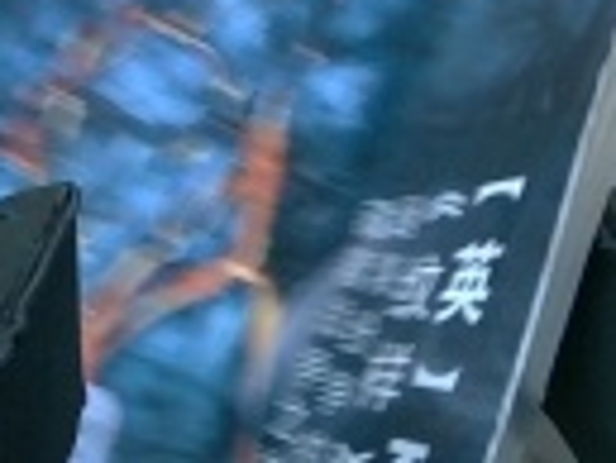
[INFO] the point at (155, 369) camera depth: 5.5 inches
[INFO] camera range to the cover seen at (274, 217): 5.6 inches
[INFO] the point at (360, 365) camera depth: 4.8 inches
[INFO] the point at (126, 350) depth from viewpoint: 5.6 inches
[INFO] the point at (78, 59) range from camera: 7.1 inches
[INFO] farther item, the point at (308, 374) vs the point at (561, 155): the point at (308, 374)
